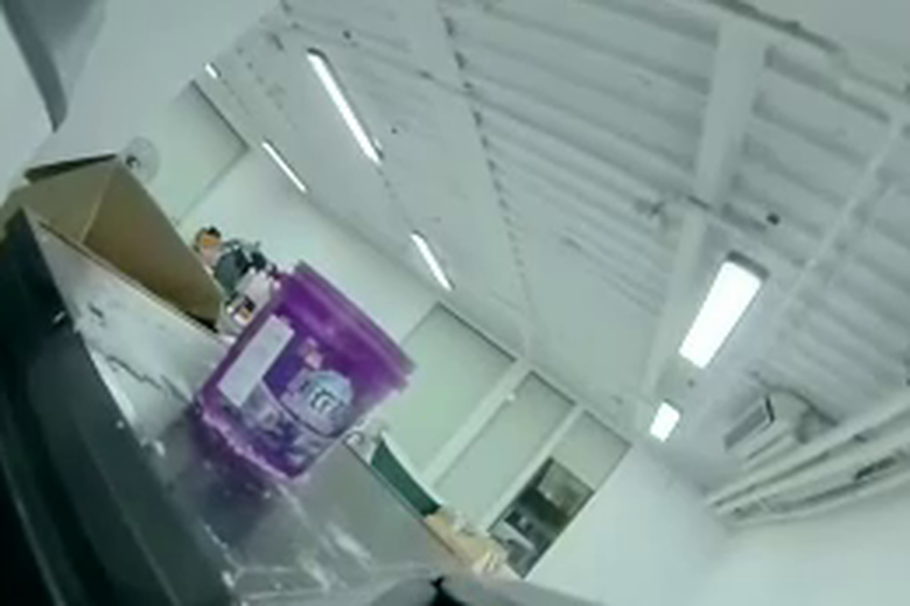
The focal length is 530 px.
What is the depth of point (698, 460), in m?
4.482
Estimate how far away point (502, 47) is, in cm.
254.0
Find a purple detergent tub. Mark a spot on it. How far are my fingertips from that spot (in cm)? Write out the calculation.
Where the fingertips would meet: at (466, 565), depth ≈ 11.0 cm
Purple detergent tub: at (295, 369), depth ≈ 45.0 cm
Ahead = object depth - fingertip depth = 45.0 - 11.0 = 34.0 cm
Right of the fingertips ≈ -12.5 cm
Down from the fingertips ≈ -1.2 cm
Straight-line distance = √(ahead² + right² + down²) = √(34.0² + (-12.5)² + (-1.2)²) = 36.2 cm
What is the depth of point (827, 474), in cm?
267.7
